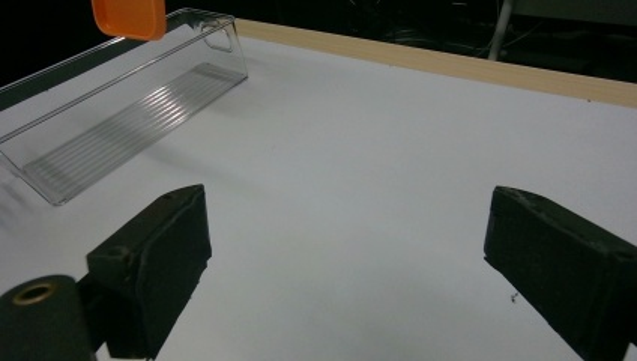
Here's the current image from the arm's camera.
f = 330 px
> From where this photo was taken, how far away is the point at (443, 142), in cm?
It's roughly 28.9 centimeters from the lens.
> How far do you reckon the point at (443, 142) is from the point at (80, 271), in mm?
About 307 millimeters, straight-line.
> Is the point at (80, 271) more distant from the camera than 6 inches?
yes
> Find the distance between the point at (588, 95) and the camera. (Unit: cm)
Roughly 34.6 centimeters from the viewpoint.
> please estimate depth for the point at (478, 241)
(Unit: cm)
Somewhere near 21.7 centimeters.
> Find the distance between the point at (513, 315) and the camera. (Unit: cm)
Close to 18.3 centimeters.
